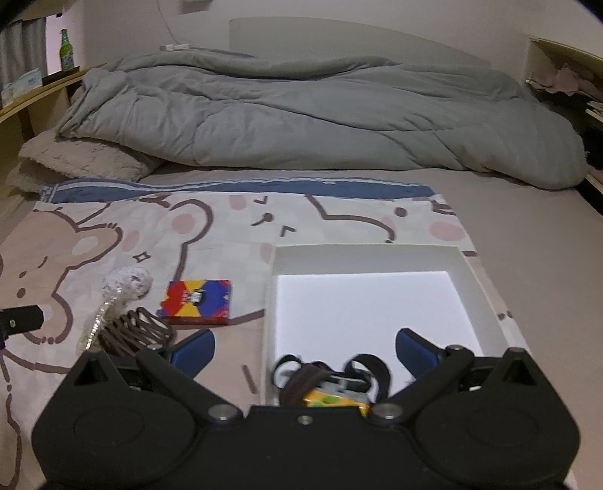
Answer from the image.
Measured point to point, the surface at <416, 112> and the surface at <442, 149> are 12 cm apart.
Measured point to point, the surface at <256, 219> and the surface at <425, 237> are 29 cm apart.
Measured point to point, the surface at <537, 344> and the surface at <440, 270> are 21 cm apart.
